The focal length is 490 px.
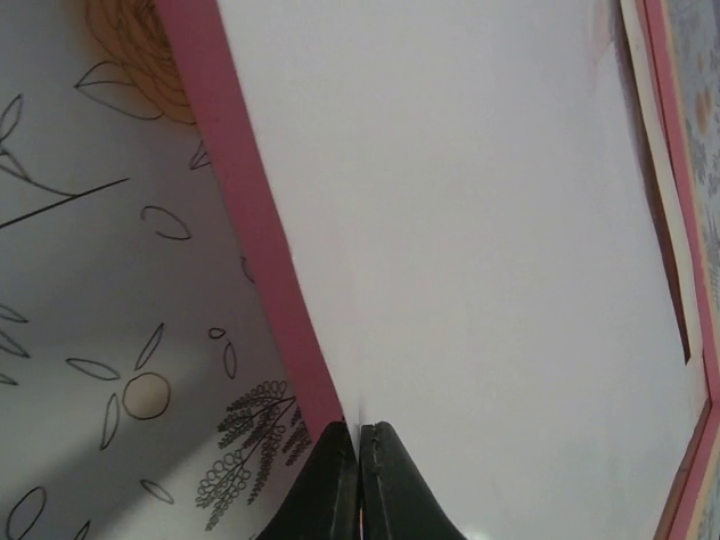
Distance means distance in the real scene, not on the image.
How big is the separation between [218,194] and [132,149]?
19 millimetres

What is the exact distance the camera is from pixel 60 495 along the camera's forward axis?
0.270 feet

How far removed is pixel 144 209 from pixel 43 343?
0.099ft

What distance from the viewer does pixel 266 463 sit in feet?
0.36

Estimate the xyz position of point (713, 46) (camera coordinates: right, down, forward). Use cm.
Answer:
(36.9, -23.3, 51.7)

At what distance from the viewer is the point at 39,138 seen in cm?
8.3

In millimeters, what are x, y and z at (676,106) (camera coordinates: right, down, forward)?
(220, -114, 344)

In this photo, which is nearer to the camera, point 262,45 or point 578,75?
point 262,45

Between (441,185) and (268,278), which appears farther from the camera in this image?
(441,185)

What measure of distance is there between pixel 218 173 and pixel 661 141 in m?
0.34

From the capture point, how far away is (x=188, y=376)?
10.0cm

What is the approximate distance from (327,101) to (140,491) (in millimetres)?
99

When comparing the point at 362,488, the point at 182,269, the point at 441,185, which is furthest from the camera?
the point at 441,185

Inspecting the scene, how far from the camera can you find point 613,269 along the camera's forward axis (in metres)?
0.27

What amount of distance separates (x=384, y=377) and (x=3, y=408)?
0.09m

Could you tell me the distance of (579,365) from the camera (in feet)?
0.75

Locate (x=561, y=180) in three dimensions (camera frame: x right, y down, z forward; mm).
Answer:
(92, -41, 227)

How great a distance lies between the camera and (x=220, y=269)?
0.11 meters

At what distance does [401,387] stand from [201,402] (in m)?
0.06

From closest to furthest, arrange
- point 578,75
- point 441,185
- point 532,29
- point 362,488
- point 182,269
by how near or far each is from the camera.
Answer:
point 362,488 → point 182,269 → point 441,185 → point 532,29 → point 578,75

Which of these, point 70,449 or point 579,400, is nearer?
point 70,449

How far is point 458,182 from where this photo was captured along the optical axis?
16.9cm

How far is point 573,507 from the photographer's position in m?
0.21
